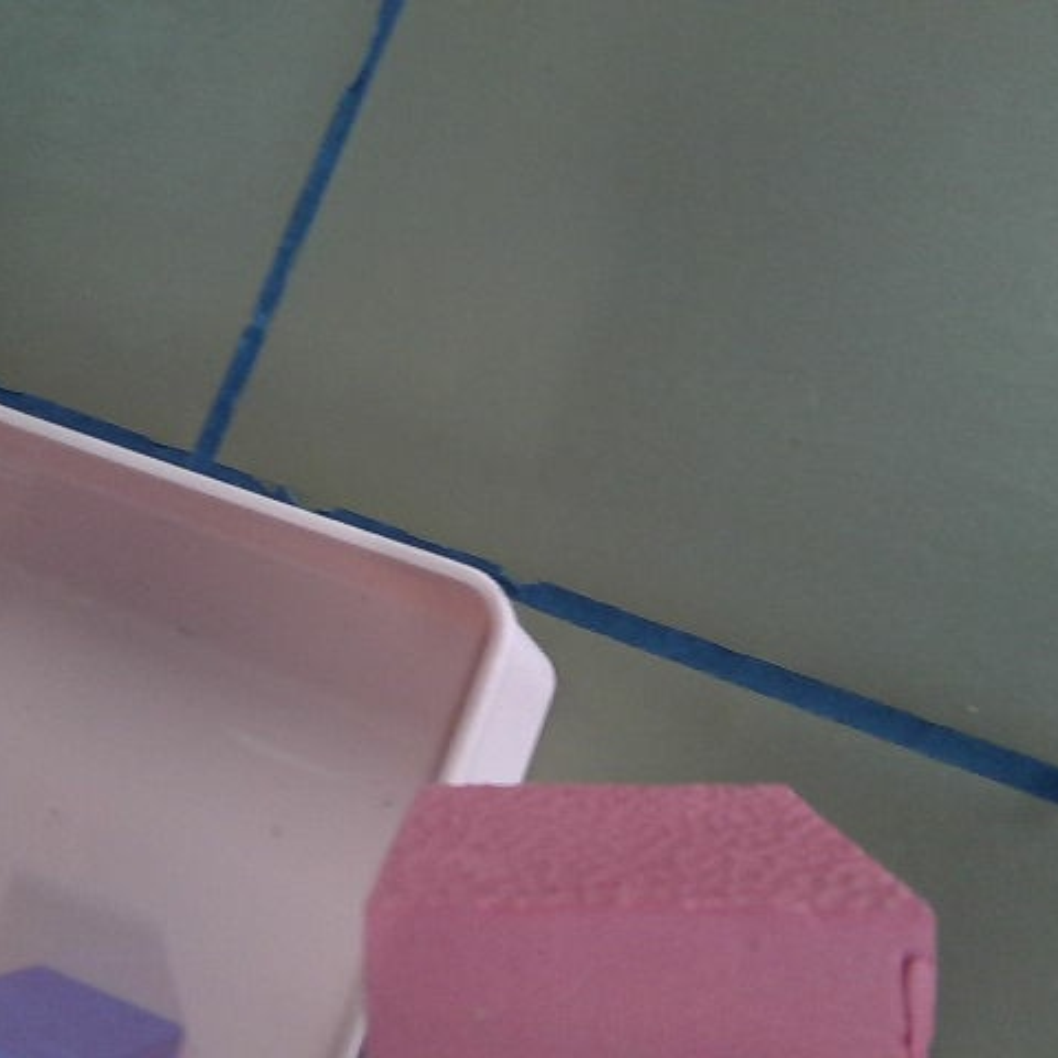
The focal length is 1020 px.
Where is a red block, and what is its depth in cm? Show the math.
Location: (653, 929)
Edge pixels: (369, 921), (933, 921)
Apparent size = 933 - 369 = 564 px
Actual size ≈ 4.2 cm
Distance from the camera = focal length * actual size / apparent size = 1020 * 4.2 / 564 = 7.6 cm
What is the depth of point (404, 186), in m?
0.387
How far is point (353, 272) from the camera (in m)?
0.385
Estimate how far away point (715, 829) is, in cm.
8.8
